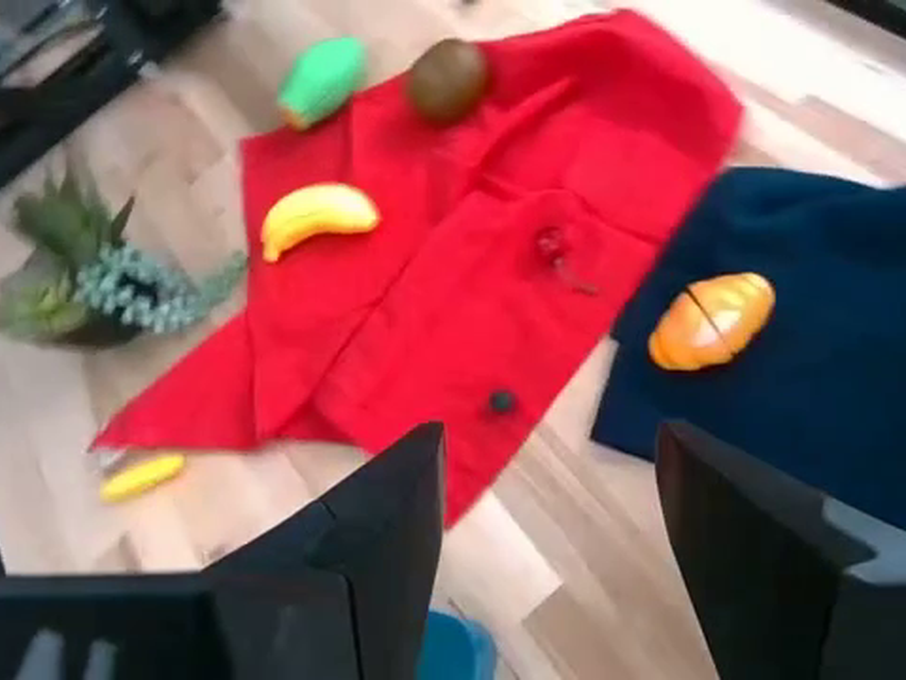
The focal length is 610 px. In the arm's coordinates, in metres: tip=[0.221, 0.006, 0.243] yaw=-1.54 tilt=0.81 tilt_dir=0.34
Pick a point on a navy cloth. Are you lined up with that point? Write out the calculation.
Navy cloth: pixel (889, 393)
Going straight down, the gripper lands at: (663, 549)
Offset right in the image ≈ 0.127 m
Offset up in the image ≈ 0.077 m
Image right, in the arm's axes = (cos(yaw), sin(yaw)) = (cos(-1.54), sin(-1.54)) = (0.031, -1.000)
Image up, in the arm's axes = (-sin(yaw), cos(yaw)) = (1.000, 0.031)
Move = offset right × image right + offset up × image up = 0.127 × (0.031, -1.000) + 0.077 × (1.000, 0.031) = (0.081, -0.125) m
New position = tip + move = (0.221, 0.006) + (0.081, -0.125) = (0.302, -0.119) m
Distance to move = √(0.081² + (-0.125)²) = 0.149 m
Lined up (within 0.02 m)? 0.149 ≥ 0.02, so no
